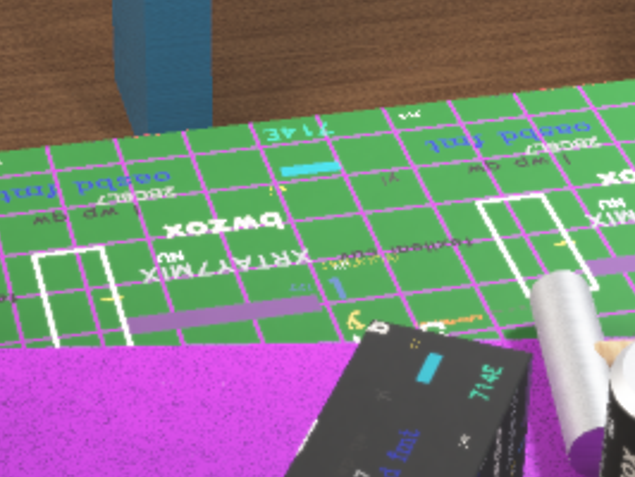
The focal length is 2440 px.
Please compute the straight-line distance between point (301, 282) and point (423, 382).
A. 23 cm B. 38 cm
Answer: A. 23 cm
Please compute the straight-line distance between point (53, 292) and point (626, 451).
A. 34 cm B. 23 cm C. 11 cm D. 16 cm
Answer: A. 34 cm
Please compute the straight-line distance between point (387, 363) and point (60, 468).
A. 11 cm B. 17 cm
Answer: B. 17 cm
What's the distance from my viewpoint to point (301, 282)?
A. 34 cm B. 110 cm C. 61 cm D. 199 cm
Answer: B. 110 cm
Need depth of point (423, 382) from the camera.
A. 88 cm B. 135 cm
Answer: A. 88 cm
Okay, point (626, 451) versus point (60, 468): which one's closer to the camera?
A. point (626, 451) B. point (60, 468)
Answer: A. point (626, 451)
